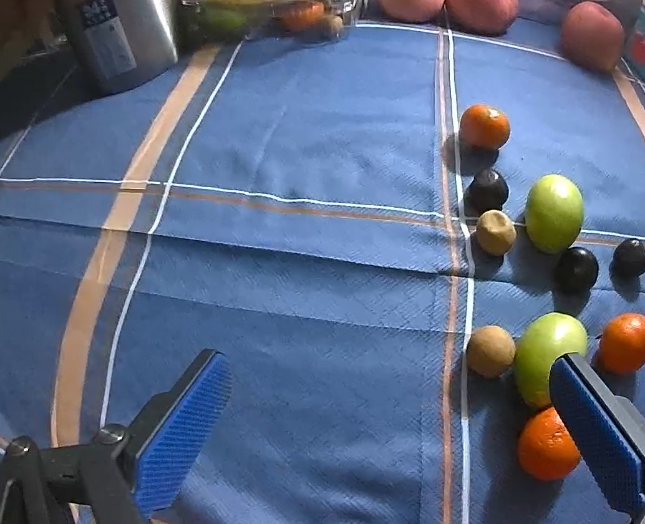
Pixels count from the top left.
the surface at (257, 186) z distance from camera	9.8 inches.
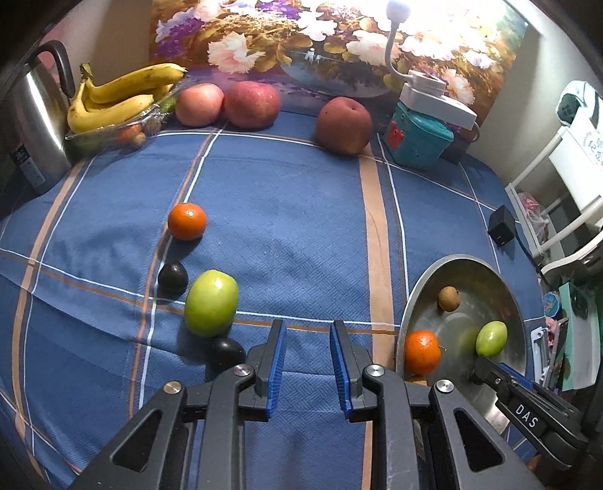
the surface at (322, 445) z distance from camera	5.8 inches.
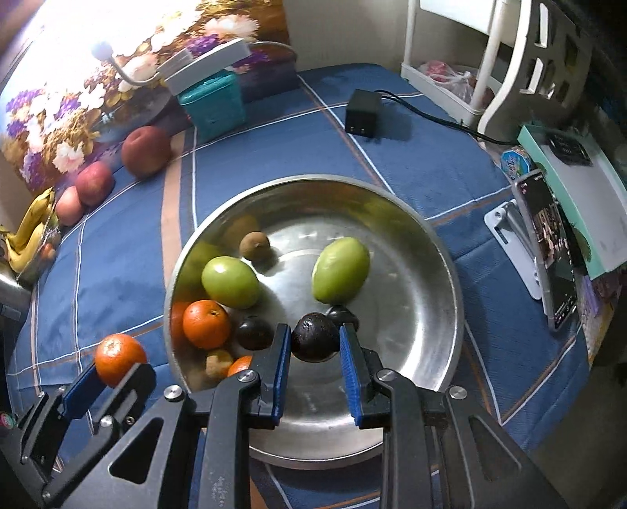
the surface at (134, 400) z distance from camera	3.1 inches.
